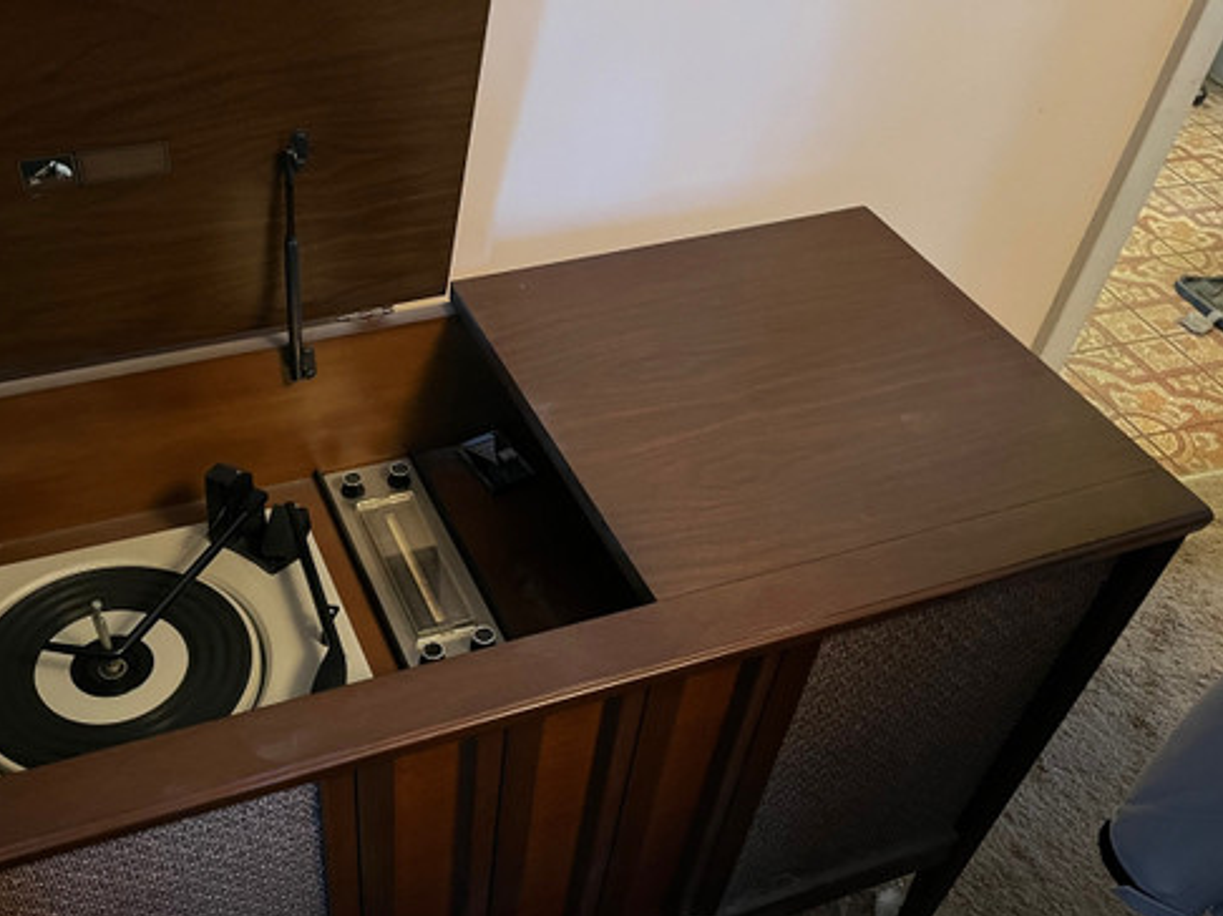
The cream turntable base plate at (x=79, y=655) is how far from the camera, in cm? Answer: I'd say 146.1 cm.
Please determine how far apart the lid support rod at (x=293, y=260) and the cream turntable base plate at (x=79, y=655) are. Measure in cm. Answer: About 36.6 cm.
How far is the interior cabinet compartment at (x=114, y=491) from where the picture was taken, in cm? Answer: Estimated at 163.3 cm.
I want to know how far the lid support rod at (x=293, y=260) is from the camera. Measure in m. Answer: It's about 1.485 m away.
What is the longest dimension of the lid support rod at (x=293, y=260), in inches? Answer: That's around 8.5 in.
